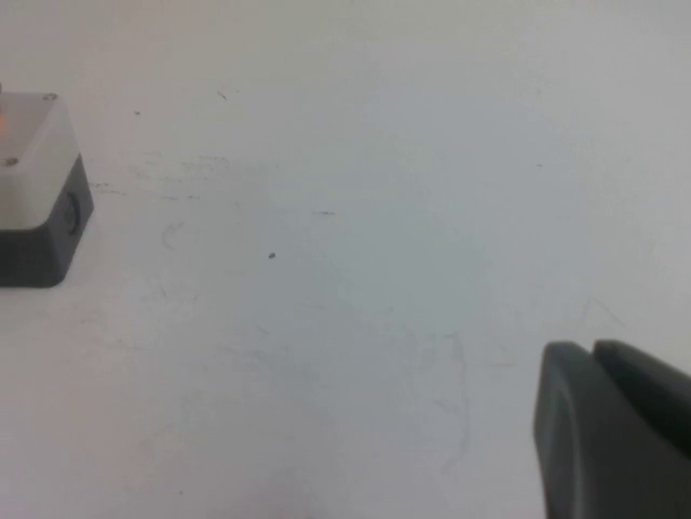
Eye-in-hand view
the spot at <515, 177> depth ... 0.372 m.
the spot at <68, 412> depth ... 0.255 m.
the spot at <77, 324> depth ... 0.290 m.
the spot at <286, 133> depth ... 0.407 m.
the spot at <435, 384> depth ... 0.265 m.
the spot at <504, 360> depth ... 0.274 m.
